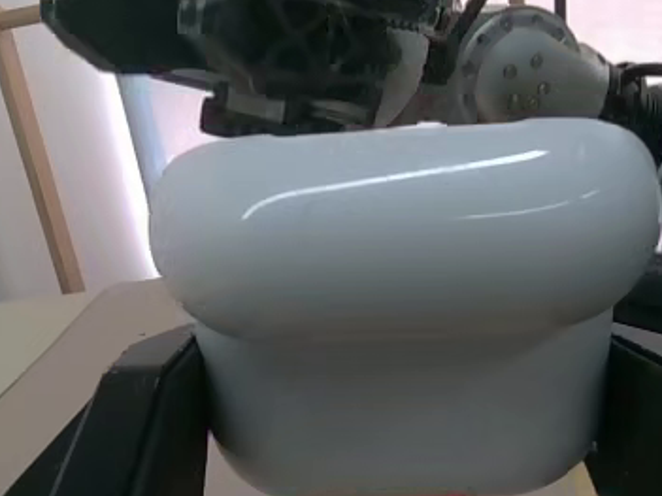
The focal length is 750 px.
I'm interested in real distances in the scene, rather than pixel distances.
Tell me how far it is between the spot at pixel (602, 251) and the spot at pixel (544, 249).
They're about 0.6 centimetres apart.
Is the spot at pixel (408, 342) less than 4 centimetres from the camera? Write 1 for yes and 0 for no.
0
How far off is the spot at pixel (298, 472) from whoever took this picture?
Its depth is about 9.2 centimetres.
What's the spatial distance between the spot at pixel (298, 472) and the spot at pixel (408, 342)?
Somewhere around 2.3 centimetres.
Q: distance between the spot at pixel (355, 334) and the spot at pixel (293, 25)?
Around 12.8 centimetres.
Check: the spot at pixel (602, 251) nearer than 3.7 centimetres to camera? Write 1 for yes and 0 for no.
0
